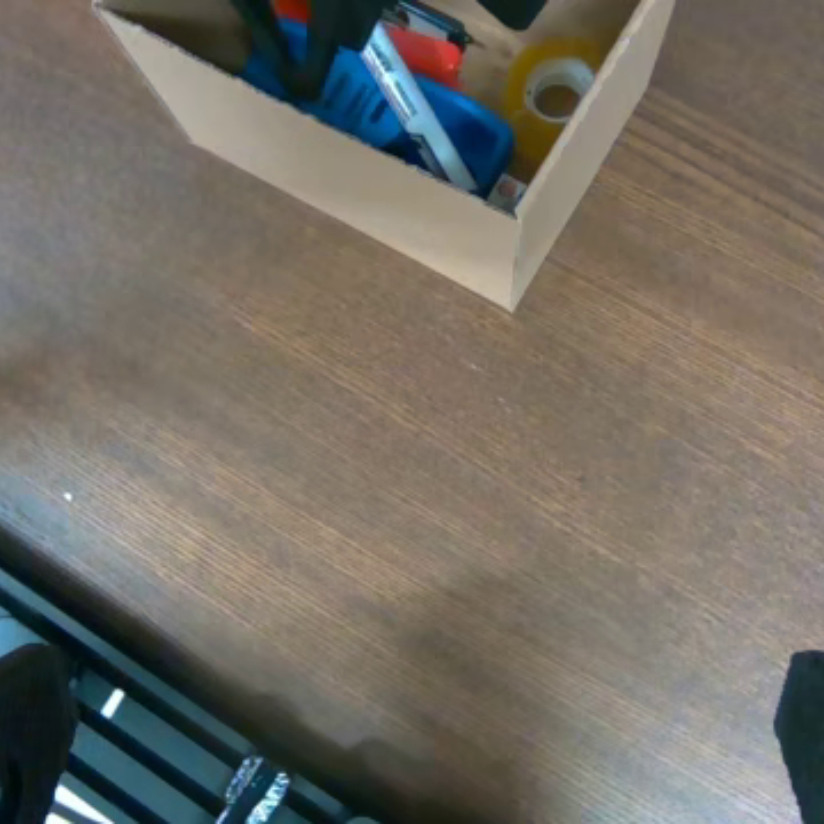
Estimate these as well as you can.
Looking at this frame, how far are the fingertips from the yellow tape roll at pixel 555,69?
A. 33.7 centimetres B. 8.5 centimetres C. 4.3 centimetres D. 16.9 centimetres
A. 33.7 centimetres
